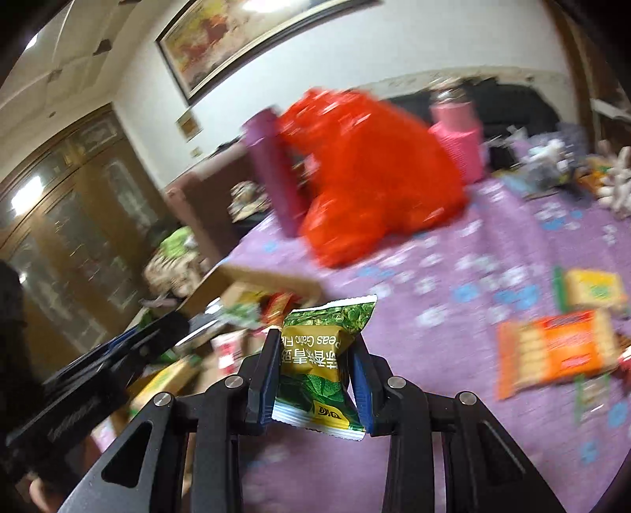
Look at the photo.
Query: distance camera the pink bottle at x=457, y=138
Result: Roughly 29.4 cm from the viewpoint.
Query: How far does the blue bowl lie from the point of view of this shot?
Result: I can't tell, because I don't see any blue bowl.
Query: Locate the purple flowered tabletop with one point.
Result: x=445, y=358
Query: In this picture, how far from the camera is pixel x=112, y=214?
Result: About 220.2 cm.
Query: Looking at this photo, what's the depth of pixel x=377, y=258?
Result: 30.1 cm, roughly.
